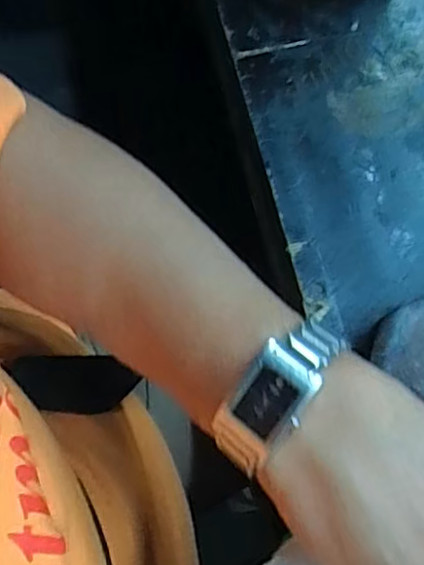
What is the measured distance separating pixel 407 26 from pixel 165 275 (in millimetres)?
263

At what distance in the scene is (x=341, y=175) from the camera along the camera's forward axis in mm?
349

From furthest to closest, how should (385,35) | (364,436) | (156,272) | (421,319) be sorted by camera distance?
1. (385,35)
2. (421,319)
3. (156,272)
4. (364,436)

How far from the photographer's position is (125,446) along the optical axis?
34.8cm

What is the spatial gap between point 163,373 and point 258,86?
0.209 metres

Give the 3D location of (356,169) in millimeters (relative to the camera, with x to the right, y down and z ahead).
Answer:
(85, -67, 350)

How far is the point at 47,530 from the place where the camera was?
0.820ft

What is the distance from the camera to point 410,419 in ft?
0.645

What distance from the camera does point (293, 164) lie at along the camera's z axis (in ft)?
1.156

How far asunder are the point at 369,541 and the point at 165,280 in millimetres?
107

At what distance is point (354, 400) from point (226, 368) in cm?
4.3

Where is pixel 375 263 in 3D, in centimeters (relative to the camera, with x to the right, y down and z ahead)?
(9.1, -1.1, 33.5)

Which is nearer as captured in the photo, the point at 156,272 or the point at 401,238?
the point at 156,272

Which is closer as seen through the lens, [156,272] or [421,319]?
[156,272]

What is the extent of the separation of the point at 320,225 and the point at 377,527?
0.186 metres

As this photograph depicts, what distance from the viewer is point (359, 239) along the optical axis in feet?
1.111

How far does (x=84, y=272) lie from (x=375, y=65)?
23.9cm

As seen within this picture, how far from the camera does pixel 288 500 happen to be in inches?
7.88

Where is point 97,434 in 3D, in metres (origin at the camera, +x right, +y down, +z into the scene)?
(-0.060, 0.079, 0.340)

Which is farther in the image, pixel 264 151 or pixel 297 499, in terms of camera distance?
pixel 264 151

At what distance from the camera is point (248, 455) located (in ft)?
0.656

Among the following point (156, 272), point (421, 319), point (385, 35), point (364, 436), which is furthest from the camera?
point (385, 35)

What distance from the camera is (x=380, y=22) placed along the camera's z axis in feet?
1.229
